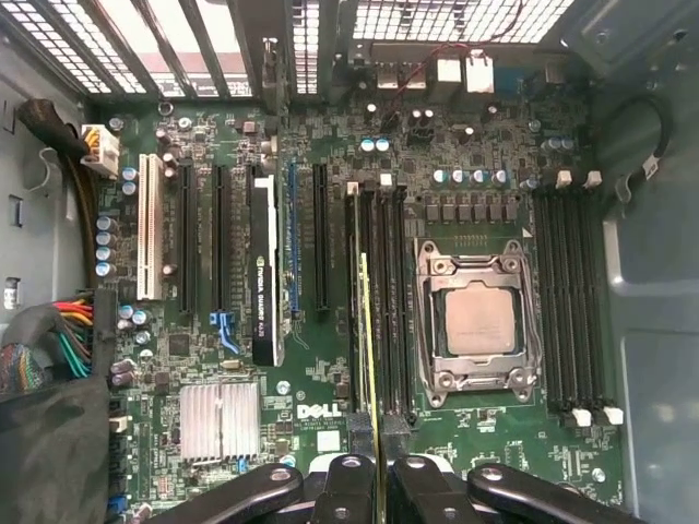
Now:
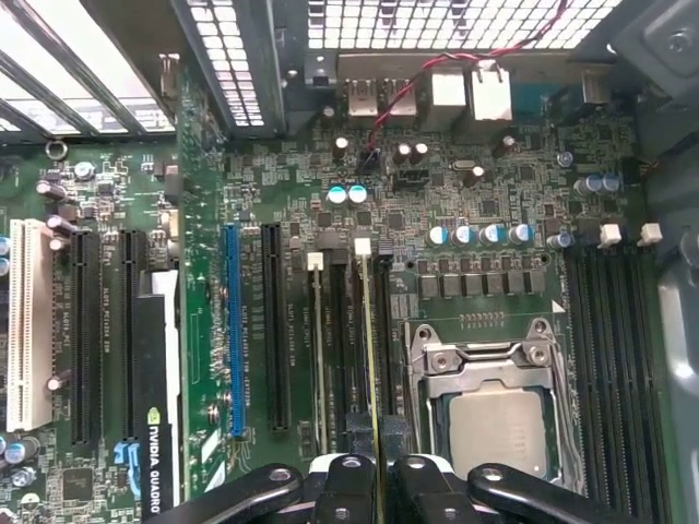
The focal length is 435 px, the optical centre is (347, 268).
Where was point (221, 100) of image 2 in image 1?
[293, 73]
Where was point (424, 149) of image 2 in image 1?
[430, 114]
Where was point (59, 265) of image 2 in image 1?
[167, 191]
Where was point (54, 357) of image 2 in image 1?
[163, 255]
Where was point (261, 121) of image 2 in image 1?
[315, 90]
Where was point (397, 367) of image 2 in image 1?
[408, 271]
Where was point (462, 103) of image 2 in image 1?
[458, 80]
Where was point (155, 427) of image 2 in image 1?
[261, 268]
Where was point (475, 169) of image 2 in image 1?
[467, 129]
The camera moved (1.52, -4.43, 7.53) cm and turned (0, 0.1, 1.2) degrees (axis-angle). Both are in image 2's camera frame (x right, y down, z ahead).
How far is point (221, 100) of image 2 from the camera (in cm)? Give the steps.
Same point in image 1: (293, 73)
Lens distortion: small
Corrected for the turn = (293, 73) rotated by (0, -0.1, -1.2) degrees = (288, 74)
Shift in x = 288 − 221 = 67 px
Pixels from centre = 288 − 347 = -59 px
Depth = (focal length × move right − pixels from centre × move ahead) / shift = (435 × 1.52 − (-59) × 7.53) / 67 = (661.2 − (-444.27)) / 67 = 1105.47 / 67 = 16.5 cm
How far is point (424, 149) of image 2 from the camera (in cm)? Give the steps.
Same point in image 1: (430, 114)
Lens distortion: small
Corrected for the turn = (430, 114) rotated by (0, -0.1, -1.2) degrees = (426, 112)
Shift in y = 112 − 149 = -37 px
Pixels from centre = 112 − 268 = -156 px
Depth = (focal length × move down − pixels from centre × move ahead) / shift = (435 × (-4.43) − (-156) × 7.53) / (-37) = (-1927.05 − (-1174.68)) / (-37) = -752.37 / (-37) = 20.3 cm
